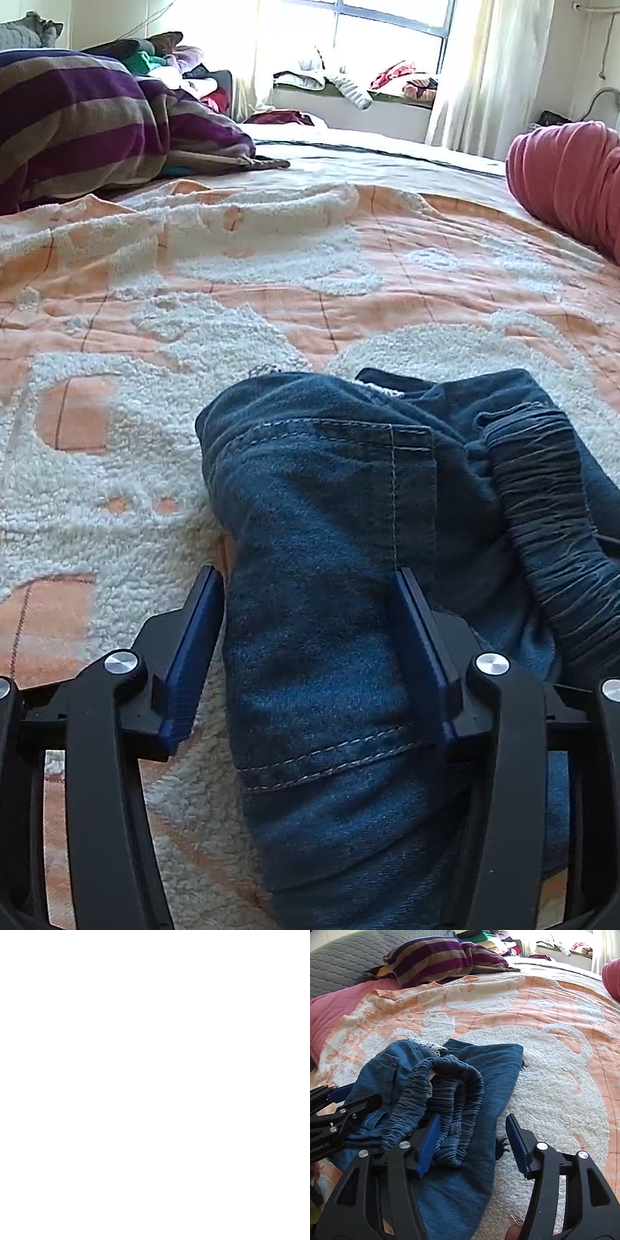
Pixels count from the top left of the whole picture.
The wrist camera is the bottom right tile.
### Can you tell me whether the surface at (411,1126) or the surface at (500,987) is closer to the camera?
surface at (411,1126)

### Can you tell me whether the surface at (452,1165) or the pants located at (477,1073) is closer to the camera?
surface at (452,1165)

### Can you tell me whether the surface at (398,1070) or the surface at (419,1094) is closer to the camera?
surface at (419,1094)

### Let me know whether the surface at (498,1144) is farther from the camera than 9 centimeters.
yes

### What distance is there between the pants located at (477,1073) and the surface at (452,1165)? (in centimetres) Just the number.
7.9

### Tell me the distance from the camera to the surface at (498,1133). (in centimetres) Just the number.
12.6

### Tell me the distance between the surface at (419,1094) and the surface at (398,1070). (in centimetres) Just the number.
4.7

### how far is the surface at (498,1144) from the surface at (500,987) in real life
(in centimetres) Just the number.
39.5

